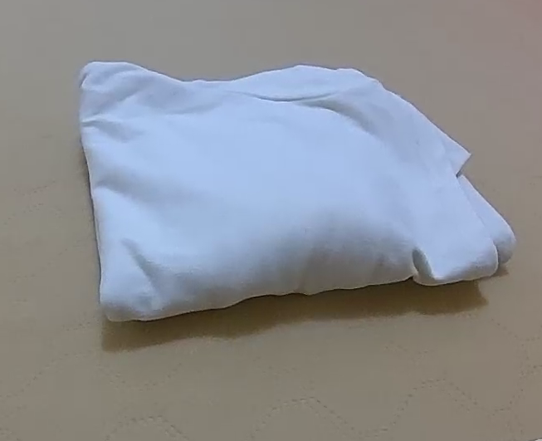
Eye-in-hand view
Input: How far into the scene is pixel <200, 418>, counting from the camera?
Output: Approx. 307 millimeters.
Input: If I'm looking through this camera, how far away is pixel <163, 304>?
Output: Approx. 335 millimeters.
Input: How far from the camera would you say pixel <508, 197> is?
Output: Approx. 481 millimeters.
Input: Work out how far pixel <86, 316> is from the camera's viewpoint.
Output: Approx. 350 millimeters.
